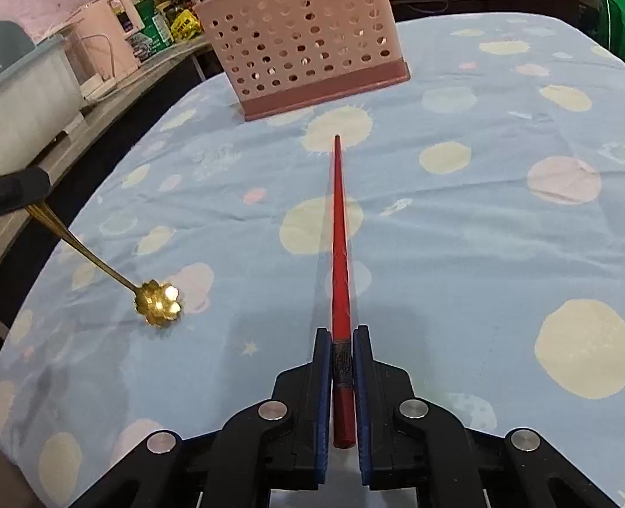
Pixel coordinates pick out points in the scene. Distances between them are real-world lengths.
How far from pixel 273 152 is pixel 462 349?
0.743ft

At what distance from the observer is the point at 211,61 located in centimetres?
85.7

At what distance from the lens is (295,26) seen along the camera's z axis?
28.5 cm

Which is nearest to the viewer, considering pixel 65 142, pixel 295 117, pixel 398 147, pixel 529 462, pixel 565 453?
pixel 529 462

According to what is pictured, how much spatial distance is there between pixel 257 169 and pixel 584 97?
28.4cm

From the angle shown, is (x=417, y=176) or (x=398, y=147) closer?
(x=417, y=176)

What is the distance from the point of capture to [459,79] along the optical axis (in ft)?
0.930

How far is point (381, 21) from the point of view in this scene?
27.6 centimetres

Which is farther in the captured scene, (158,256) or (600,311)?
(158,256)

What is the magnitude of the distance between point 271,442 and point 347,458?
67mm

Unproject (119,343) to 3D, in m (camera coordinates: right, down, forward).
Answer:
(-0.130, 0.059, 0.210)

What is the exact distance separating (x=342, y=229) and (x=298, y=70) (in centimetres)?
21.5

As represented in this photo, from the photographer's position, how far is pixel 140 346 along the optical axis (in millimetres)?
201

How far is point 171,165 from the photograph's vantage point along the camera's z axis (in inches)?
14.39

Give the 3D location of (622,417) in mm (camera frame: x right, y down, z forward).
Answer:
(114, 63, 86)

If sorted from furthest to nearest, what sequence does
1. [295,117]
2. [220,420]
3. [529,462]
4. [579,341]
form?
[295,117] > [220,420] > [579,341] > [529,462]

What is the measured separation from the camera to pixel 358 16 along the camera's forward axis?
0.274 meters

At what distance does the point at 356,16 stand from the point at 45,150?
0.583 meters

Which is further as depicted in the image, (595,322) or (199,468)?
(595,322)

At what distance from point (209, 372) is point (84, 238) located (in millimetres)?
272

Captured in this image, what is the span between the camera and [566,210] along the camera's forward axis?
0.156 metres

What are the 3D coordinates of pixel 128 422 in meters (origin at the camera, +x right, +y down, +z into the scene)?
(-0.105, 0.093, 0.167)

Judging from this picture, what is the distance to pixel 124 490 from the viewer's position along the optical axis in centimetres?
5.0
